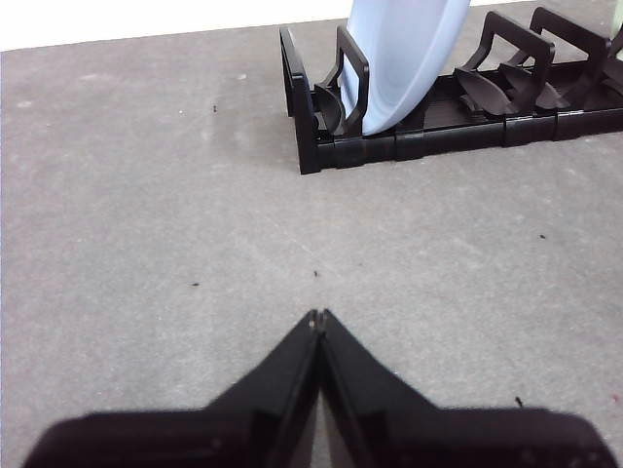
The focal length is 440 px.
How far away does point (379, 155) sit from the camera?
0.356 meters

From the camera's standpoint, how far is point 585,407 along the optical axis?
197 mm

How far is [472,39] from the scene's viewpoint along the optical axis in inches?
22.51

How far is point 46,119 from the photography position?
456mm

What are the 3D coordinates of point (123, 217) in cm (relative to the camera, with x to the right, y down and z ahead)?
(-14.1, -1.2, 32.1)

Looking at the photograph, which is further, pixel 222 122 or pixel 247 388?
pixel 222 122

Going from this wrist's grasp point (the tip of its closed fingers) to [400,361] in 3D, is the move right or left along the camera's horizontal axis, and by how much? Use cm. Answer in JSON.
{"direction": "right", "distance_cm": 4.0}

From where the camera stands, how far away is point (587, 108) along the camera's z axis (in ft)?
1.201

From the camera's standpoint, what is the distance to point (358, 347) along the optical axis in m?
0.104

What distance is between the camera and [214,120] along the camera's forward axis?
0.434 m

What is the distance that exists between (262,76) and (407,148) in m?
0.242

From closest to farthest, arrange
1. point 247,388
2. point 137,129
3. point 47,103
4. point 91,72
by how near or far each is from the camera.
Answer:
1. point 247,388
2. point 137,129
3. point 47,103
4. point 91,72

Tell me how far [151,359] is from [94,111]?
336mm

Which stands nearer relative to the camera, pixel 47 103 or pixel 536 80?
pixel 536 80

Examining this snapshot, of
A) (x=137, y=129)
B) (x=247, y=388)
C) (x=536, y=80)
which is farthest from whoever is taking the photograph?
(x=137, y=129)

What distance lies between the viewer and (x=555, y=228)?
0.944ft

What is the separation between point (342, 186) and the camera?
33.8 centimetres

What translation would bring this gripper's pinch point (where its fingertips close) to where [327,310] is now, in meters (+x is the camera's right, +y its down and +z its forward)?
(0.004, 0.012, 0.122)

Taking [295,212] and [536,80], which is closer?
[295,212]

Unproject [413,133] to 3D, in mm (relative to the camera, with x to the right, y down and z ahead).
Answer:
(75, -81, 352)

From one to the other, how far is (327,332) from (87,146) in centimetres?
37.8

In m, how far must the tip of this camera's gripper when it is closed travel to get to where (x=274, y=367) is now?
0.031

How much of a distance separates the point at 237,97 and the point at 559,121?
31.0cm

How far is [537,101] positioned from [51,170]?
413mm

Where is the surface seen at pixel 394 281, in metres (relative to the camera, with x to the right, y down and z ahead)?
(0.045, 0.027, 0.260)

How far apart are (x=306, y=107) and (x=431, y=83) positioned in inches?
3.55

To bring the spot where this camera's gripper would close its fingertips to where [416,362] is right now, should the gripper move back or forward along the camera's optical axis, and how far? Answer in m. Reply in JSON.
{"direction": "forward", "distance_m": 0.096}
